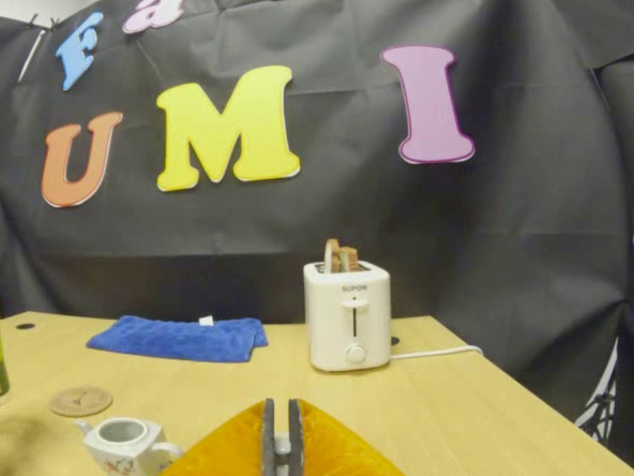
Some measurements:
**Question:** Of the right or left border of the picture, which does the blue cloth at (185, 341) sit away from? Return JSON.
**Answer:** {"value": "right"}

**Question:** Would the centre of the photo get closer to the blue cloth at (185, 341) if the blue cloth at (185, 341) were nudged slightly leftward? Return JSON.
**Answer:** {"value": "no"}

